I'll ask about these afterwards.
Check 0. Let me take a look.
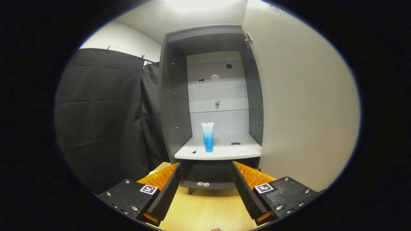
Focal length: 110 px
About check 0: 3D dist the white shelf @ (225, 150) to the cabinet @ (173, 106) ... 29.1 cm
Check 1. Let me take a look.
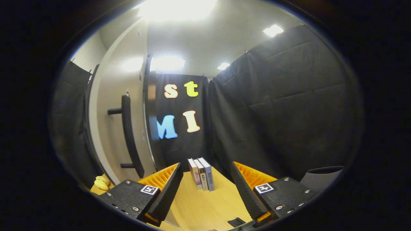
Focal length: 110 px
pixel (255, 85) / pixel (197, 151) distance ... 103.5 cm
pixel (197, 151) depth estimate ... 123.1 cm
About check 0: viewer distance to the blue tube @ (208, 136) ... 38.1 cm
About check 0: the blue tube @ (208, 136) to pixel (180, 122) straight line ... 16.5 cm
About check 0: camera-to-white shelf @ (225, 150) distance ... 39.5 cm
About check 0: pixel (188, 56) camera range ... 57.1 cm
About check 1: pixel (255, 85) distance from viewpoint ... 75.2 cm
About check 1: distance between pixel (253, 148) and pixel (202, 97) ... 108.8 cm
